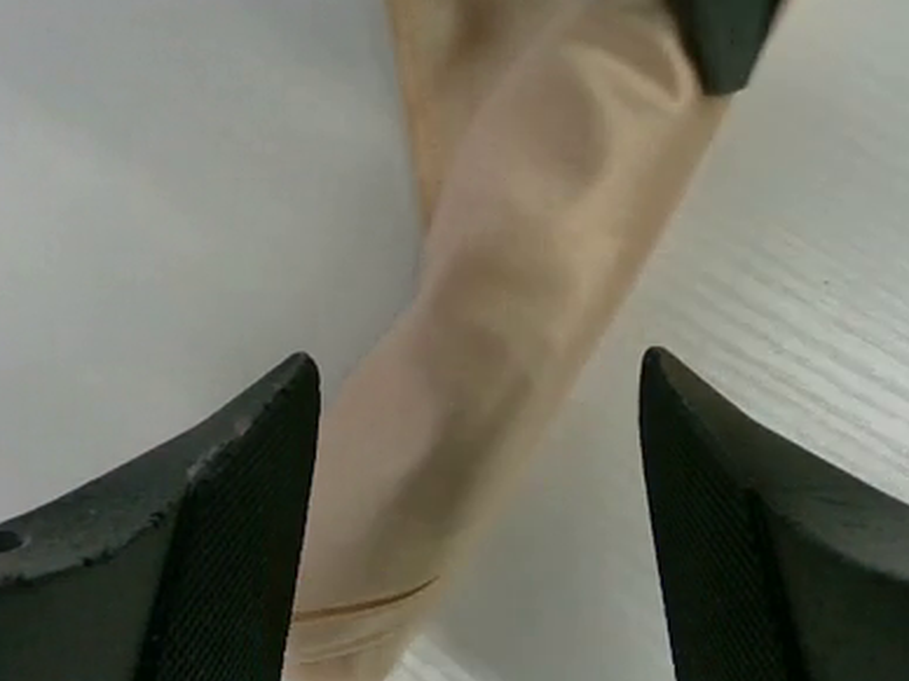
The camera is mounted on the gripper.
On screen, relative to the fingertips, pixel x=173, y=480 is lower.
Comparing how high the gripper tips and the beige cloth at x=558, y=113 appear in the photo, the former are lower.
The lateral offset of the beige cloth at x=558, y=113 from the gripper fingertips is 1.7cm to the right.
